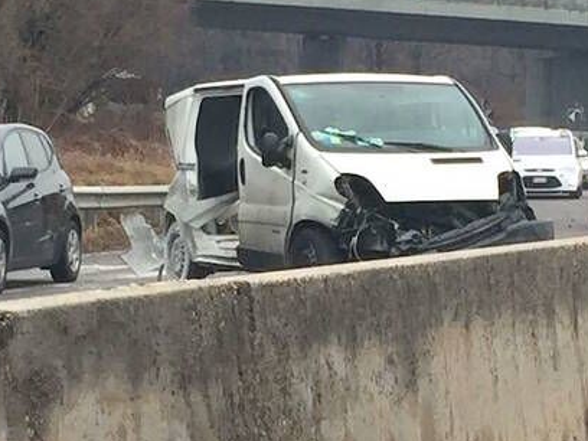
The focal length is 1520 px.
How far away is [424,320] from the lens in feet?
18.4

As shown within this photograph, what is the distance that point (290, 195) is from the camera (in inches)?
448

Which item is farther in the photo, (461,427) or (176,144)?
(176,144)

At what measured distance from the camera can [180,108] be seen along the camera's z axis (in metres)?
14.1

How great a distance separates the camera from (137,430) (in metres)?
4.12

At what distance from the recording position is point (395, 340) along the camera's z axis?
17.7 feet

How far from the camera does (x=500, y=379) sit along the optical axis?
6050 mm

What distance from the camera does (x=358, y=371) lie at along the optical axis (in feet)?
16.9

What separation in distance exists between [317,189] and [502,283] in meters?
4.79

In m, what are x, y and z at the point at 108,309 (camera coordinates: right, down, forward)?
(-0.49, 0.24, 4.06)

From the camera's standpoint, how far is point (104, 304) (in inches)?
160

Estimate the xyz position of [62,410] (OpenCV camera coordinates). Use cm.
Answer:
(-59, 48, 386)

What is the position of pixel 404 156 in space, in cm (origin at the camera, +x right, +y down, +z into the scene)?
(79, -46, 1087)

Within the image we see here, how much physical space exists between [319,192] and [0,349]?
24.0 ft

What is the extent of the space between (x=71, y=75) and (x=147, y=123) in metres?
5.59

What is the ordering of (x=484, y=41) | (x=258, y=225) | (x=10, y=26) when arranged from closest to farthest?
(x=258, y=225), (x=10, y=26), (x=484, y=41)

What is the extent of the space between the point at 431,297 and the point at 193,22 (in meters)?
53.9

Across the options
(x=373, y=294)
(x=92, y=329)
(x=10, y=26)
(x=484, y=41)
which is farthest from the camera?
(x=484, y=41)

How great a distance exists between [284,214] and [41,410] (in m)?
7.73

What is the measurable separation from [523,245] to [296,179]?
4.76 m

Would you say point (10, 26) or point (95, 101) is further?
point (95, 101)

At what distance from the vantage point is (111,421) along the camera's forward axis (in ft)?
13.2
